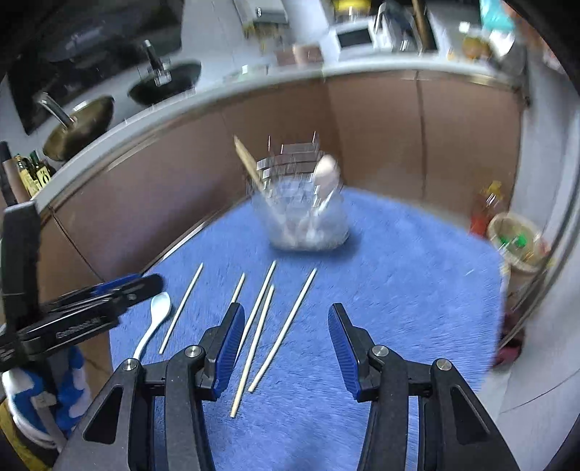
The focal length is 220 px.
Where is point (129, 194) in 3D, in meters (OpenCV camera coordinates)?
(-0.399, -0.146, 0.450)

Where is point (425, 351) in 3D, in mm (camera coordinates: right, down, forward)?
(151, 108, 191)

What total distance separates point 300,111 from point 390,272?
78.4 cm

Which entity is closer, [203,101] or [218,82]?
[203,101]

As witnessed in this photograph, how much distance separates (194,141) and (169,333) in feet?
1.65

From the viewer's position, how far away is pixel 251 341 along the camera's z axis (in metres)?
0.27

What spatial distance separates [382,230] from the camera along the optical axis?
1.148 feet

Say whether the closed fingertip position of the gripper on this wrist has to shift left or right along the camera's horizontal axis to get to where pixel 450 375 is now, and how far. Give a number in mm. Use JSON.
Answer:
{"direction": "right", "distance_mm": 54}

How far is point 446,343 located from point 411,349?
44 millimetres

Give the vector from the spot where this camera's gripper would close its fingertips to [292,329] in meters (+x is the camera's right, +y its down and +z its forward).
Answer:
(0.006, 0.059, 0.135)

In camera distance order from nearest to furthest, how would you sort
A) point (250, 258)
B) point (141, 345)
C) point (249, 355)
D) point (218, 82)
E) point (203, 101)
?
point (249, 355) < point (141, 345) < point (250, 258) < point (203, 101) < point (218, 82)

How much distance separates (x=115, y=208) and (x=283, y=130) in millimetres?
632

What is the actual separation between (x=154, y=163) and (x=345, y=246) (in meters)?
0.51

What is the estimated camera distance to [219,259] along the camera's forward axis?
0.41 metres

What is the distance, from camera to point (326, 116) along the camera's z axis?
0.90 m

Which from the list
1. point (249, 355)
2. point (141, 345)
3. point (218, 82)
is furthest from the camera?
point (218, 82)

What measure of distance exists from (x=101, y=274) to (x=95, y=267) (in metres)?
0.03

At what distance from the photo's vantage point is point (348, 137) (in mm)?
967

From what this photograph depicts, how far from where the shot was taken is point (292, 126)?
777 mm

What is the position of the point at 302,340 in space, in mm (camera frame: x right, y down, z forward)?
(19, 105, 249)

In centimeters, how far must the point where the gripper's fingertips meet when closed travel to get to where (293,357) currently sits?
13.5

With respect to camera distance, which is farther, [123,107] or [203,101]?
[123,107]

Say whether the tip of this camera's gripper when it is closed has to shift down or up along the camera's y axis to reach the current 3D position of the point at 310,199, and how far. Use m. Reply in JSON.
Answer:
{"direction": "up", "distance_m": 0.110}

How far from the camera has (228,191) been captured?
0.68 m

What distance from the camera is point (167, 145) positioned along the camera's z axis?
48.2 cm

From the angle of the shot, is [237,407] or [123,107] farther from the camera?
[123,107]

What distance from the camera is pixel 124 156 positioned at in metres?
0.41
